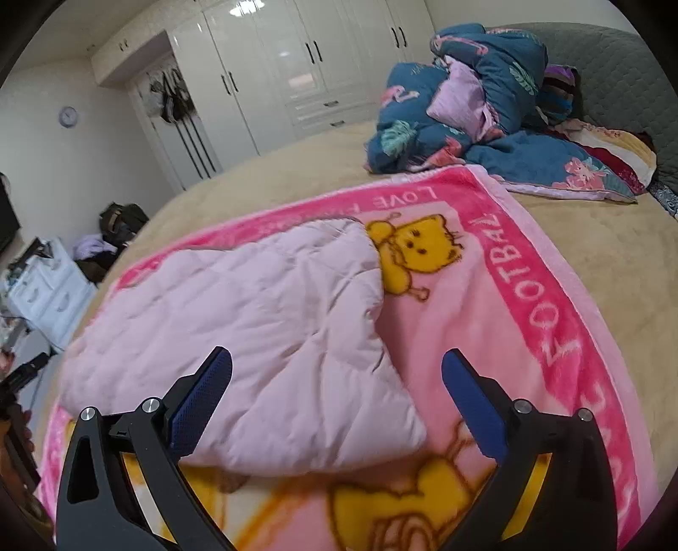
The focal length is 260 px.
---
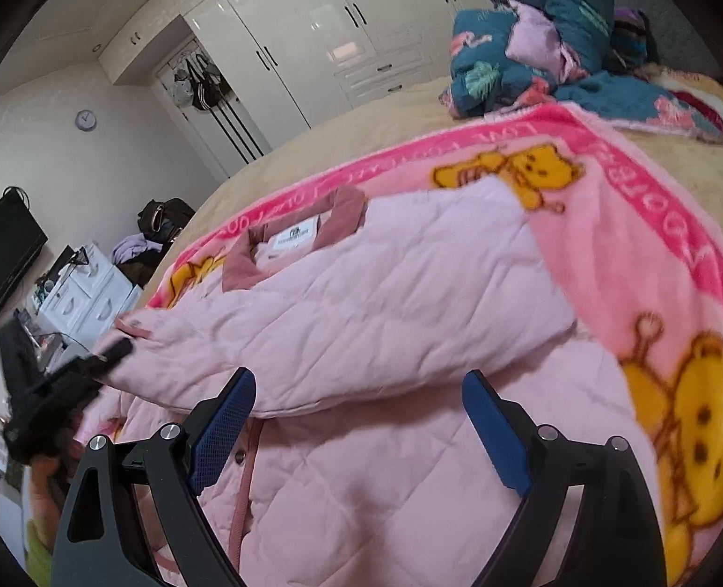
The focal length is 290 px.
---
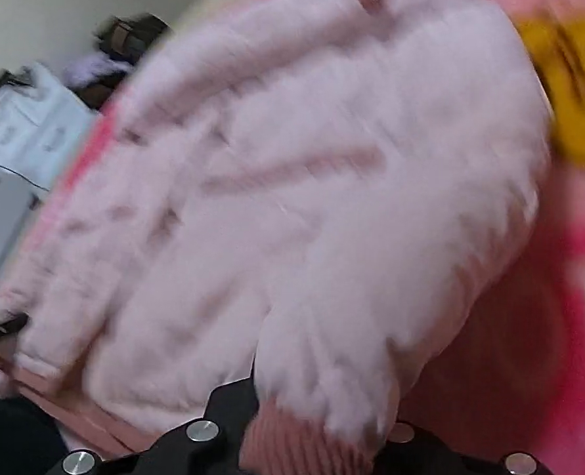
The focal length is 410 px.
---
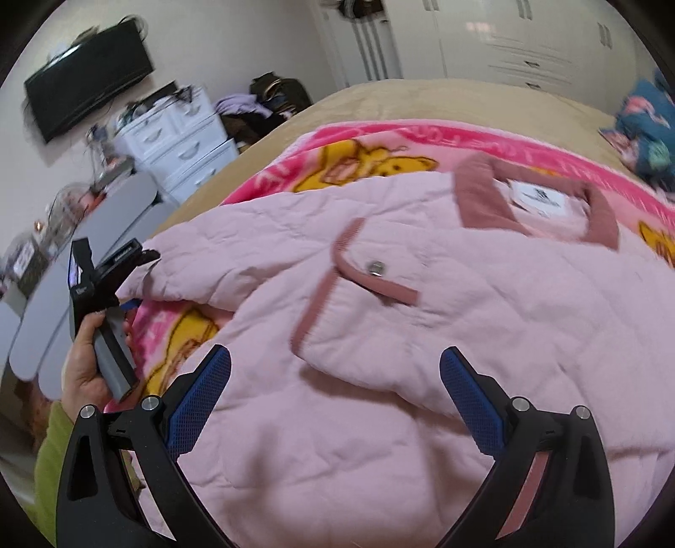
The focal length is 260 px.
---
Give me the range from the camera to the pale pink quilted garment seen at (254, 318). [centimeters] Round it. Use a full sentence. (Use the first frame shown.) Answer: The camera is 22 centimeters from the pale pink quilted garment seen at (254, 318).
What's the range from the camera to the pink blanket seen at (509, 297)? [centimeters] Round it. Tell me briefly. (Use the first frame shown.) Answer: It's 25 centimeters away.
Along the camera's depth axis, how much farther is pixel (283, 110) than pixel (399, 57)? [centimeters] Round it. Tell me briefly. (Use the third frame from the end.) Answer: Around 29 centimeters deeper.
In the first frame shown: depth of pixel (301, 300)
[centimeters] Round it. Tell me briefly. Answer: Pixel (301, 300) sits about 23 centimeters away.
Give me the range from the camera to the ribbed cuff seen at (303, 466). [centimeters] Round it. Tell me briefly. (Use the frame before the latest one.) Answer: 7 centimeters or so.
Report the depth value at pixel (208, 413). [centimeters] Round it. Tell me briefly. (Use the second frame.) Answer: Depth: 8 centimeters.
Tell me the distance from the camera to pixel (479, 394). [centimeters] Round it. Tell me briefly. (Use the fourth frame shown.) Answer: Close to 7 centimeters.
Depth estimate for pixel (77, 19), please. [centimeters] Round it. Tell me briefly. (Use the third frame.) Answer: It's about 210 centimeters away.
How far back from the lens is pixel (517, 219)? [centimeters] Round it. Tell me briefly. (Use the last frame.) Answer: Around 22 centimeters.
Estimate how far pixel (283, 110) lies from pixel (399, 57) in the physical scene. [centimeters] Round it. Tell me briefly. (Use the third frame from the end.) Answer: The distance is about 109 centimeters.
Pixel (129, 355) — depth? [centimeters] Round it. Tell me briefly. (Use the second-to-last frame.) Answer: 22 centimeters from the camera.
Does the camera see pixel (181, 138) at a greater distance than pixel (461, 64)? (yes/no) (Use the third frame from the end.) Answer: yes
